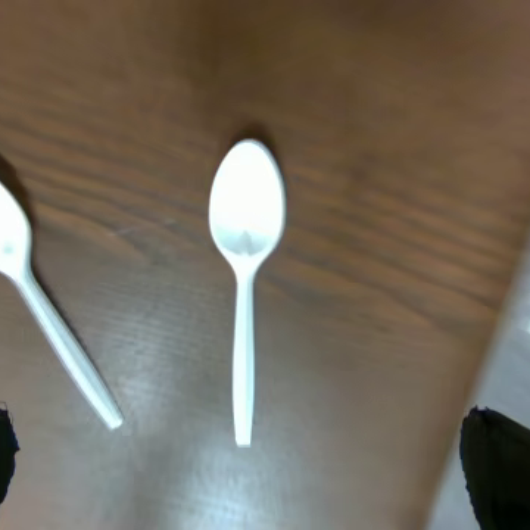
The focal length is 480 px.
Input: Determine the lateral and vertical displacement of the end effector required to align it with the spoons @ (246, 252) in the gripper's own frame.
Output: Right 8 mm, then down 31 mm.
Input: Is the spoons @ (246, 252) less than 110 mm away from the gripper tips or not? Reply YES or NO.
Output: NO.
